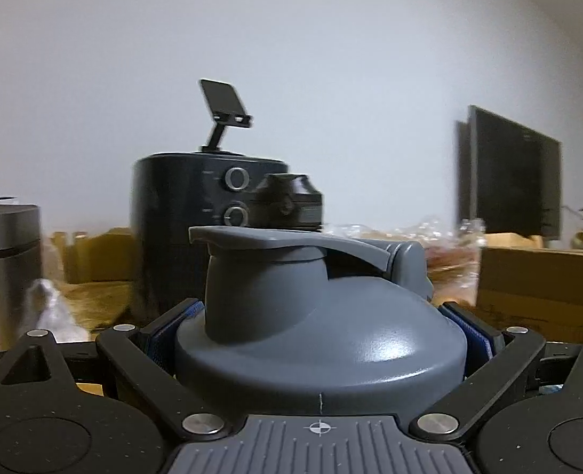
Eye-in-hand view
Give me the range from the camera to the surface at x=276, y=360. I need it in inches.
3 in

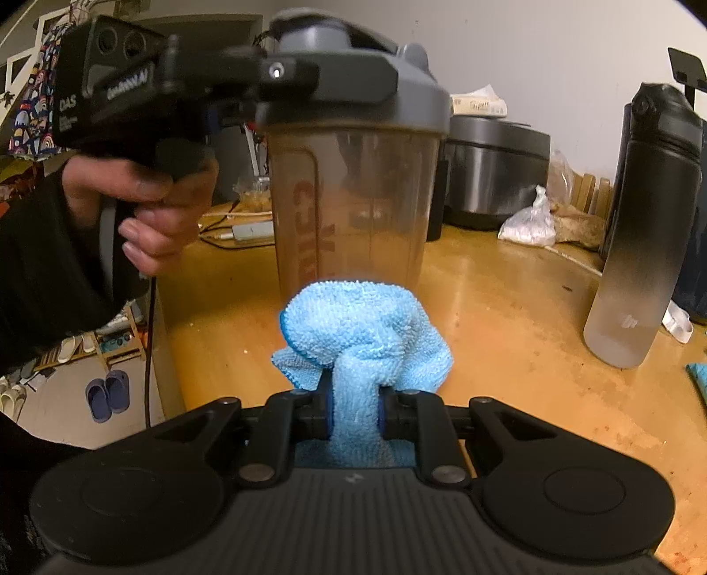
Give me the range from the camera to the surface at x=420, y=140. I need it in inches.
5 in

